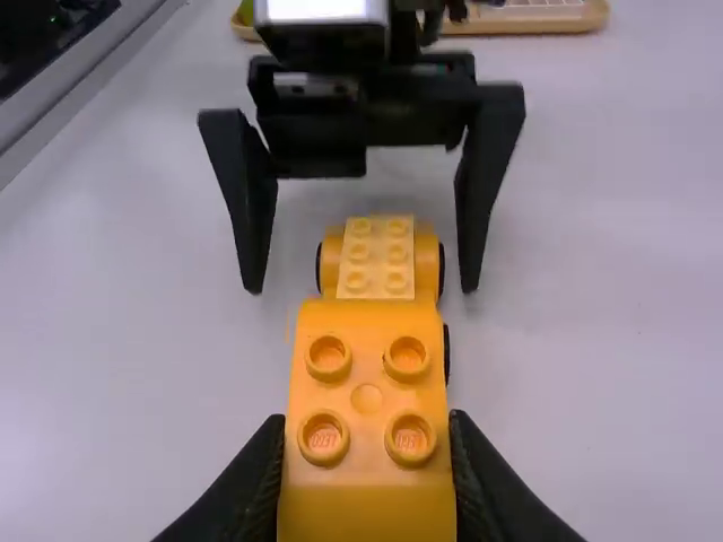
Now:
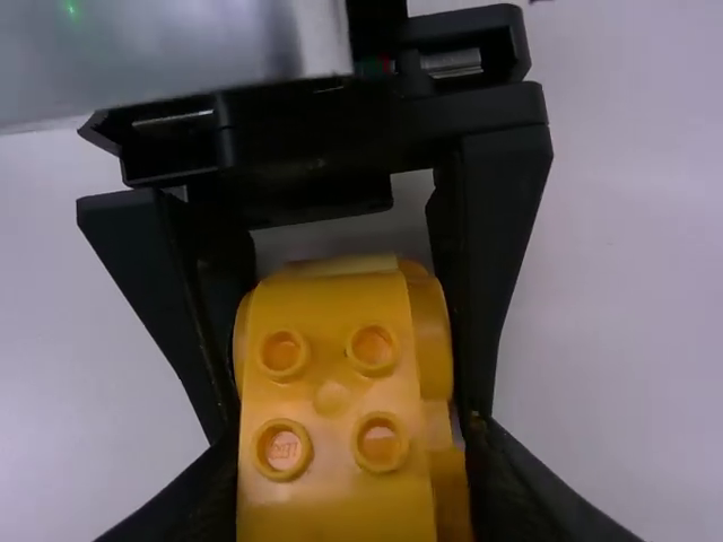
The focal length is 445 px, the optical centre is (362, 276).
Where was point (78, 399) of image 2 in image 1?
[228, 281]
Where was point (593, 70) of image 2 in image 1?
[572, 154]
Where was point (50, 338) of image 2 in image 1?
[214, 250]
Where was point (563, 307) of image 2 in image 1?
[527, 272]
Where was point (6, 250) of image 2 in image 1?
[191, 204]
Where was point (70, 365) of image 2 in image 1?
[225, 265]
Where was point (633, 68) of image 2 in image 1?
[598, 156]
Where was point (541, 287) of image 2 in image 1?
[515, 261]
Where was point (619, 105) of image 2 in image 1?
[584, 175]
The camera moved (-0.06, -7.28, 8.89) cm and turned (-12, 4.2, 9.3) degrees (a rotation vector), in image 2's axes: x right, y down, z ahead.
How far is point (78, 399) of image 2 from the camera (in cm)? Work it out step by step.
Match in image 1: (228, 281)
Lens distortion: small
With the camera's turn undone = (228, 281) rotated by (12, -4.2, -9.3) degrees = (184, 211)
Shift in y = 211 − 399 = -188 px
Pixels from centre = 211 − 276 = -65 px
Depth = (focal length × move down − pixels from centre × move ahead) / shift = (445 × (-7.28) − (-65) × 8.89) / (-188) = (-3239.6 − (-577.85)) / (-188) = -2661.75 / (-188) = 14.2 cm
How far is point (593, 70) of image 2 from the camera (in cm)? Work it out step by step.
Match in image 1: (572, 154)
Lens distortion: small
With the camera's turn undone = (572, 154) rotated by (12, -4.2, -9.3) degrees = (519, 19)
Shift in x = 519 − 593 = -74 px
Pixels from centre = 519 − 362 = 157 px
Depth = (focal length × move right − pixels from centre × move ahead) / shift = (445 × (-0.06) − 157 × 8.89) / (-74) = (-26.7 − 1395.73) / (-74) = -1422.43 / (-74) = 19.2 cm
